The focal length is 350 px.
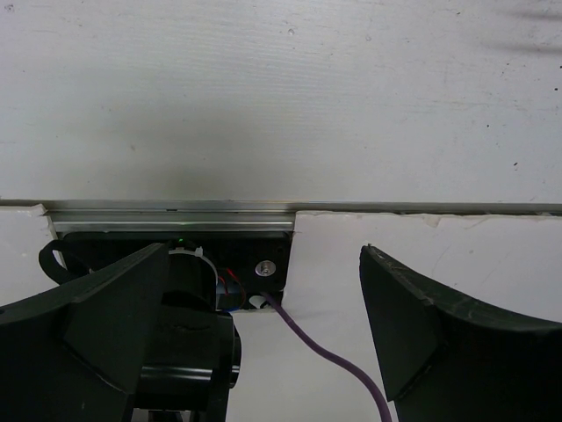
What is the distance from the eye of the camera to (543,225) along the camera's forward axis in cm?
35.0

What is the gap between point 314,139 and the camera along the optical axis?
0.897 ft

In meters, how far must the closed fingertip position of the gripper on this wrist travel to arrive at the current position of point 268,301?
0.229

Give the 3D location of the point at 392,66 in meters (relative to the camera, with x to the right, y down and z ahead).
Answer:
(0.086, -0.108, 0.249)

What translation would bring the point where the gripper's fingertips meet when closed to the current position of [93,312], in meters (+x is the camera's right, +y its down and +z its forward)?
(-0.042, 0.009, -0.059)

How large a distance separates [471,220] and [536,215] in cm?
7.6

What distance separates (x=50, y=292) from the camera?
92mm

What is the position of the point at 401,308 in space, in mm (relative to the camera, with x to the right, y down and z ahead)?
(37, 27, 100)

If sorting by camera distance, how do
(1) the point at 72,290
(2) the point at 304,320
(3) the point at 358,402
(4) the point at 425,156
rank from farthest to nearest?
1. (3) the point at 358,402
2. (2) the point at 304,320
3. (4) the point at 425,156
4. (1) the point at 72,290

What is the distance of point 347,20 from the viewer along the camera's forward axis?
9.02 inches

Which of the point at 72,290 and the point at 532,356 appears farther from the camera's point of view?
the point at 72,290

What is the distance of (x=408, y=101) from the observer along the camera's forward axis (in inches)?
10.46

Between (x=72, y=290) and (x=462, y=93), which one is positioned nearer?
(x=72, y=290)

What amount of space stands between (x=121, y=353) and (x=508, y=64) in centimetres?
31.5

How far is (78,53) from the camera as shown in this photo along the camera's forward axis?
220mm

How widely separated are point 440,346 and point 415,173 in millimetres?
252

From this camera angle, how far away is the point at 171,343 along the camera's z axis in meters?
0.201

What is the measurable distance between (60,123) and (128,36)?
0.264 ft

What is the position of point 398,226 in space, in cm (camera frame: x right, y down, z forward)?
(11.8, 1.1, 32.8)

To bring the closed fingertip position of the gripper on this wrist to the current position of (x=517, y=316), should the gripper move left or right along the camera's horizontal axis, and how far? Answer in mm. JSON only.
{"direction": "right", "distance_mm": 57}

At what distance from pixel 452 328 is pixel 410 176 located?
0.254m

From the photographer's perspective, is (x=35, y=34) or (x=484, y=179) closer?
(x=35, y=34)

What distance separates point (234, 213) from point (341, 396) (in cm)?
35.2

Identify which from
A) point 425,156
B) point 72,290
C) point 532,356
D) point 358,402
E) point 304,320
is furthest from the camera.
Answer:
point 358,402

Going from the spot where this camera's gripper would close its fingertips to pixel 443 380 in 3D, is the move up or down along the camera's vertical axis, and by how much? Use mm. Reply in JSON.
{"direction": "down", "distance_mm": 20}

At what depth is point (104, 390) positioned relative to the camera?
0.315 feet

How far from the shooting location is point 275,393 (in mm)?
472
